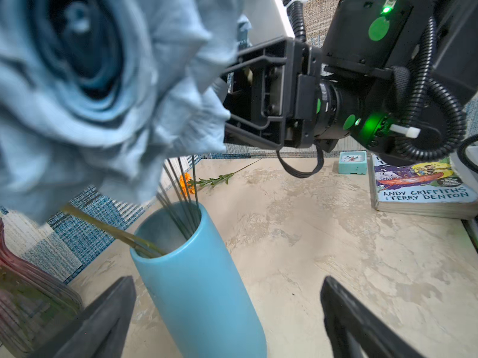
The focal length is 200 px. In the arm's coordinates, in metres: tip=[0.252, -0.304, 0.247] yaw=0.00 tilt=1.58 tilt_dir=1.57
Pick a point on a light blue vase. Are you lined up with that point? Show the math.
Light blue vase: at (198, 279)
Spot straight below the gripper: below the image
Offset right in the image ≈ -0.035 m
Offset up in the image ≈ 0.047 m
Image right, in the arm's axes = (cos(yaw), sin(yaw)) = (cos(0.00), sin(0.00)) = (1.000, 0.000)
Image up, in the arm's axes = (-sin(yaw), cos(yaw)) = (0.000, 1.000)
Move = offset right × image right + offset up × image up = -0.035 × (1.000, 0.000) + 0.047 × (0.000, 1.000) = (-0.035, 0.047) m
Target = tip + move = (0.252, -0.304) + (-0.035, 0.047) = (0.217, -0.257) m
Distance to move = √((-0.035)² + 0.047²) = 0.059 m
Lined up (within 0.02 m)? 0.059 ≥ 0.02, so no
